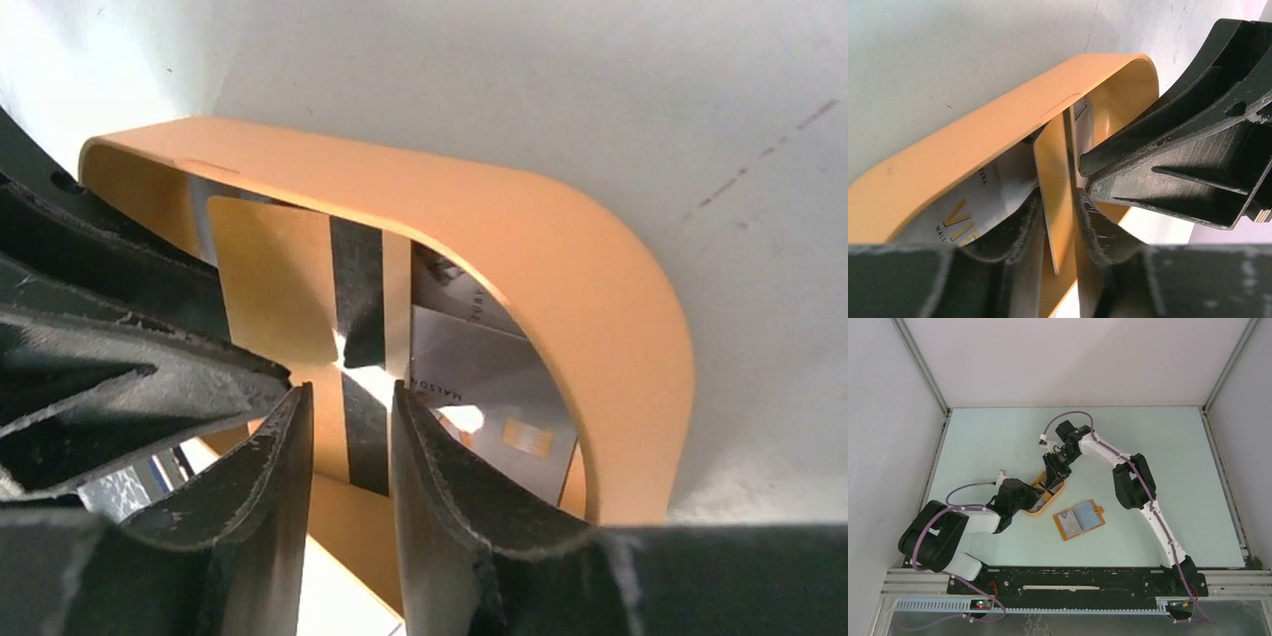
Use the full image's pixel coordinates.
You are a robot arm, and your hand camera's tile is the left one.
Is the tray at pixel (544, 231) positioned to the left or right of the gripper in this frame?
right

